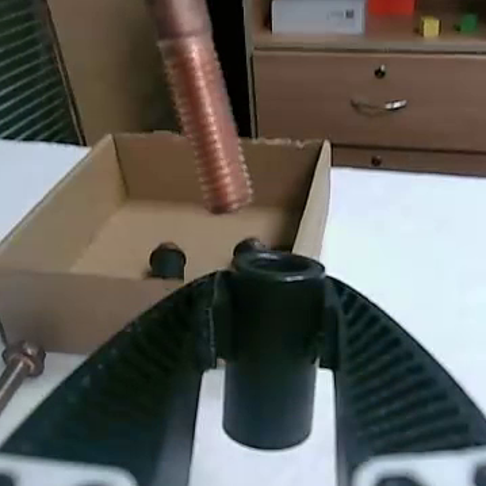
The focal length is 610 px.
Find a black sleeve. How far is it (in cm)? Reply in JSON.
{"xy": [272, 343], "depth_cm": 12.2}
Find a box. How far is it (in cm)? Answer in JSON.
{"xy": [77, 236], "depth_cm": 36.8}
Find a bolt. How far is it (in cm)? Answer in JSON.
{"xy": [190, 73], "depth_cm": 10.2}
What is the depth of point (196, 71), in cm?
10.2
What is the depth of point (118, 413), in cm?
8.8
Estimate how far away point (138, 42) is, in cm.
136.1
